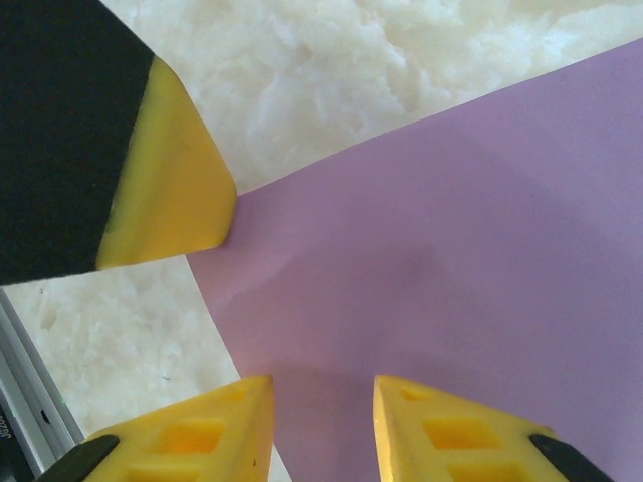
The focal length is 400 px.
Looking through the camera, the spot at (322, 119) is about 213 mm away.
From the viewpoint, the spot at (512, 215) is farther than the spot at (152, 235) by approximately 103 mm.
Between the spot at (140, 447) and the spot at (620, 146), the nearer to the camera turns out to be the spot at (140, 447).
